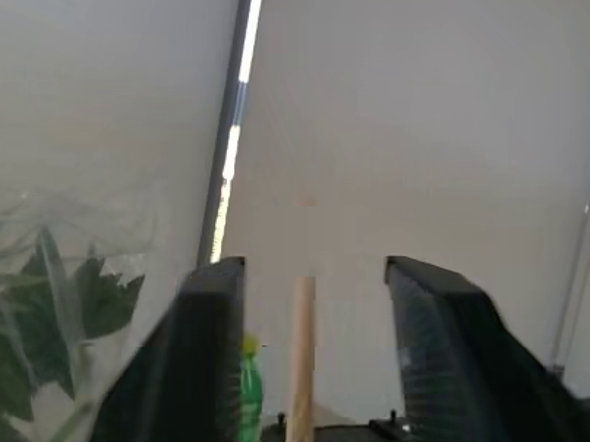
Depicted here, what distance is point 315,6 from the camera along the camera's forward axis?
89.2 centimetres

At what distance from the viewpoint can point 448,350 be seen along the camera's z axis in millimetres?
73

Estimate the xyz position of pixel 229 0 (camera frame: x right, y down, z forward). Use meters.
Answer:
(-0.092, -0.305, 0.805)

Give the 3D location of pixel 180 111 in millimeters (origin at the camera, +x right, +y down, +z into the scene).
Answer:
(-156, -148, 790)

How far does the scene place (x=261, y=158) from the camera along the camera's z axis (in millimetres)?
898

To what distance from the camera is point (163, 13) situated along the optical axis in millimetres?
755

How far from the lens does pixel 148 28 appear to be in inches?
29.38

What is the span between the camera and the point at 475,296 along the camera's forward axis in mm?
80

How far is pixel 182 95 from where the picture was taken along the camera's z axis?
0.79 m

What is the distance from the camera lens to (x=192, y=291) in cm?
7.8

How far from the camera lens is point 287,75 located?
89.2cm
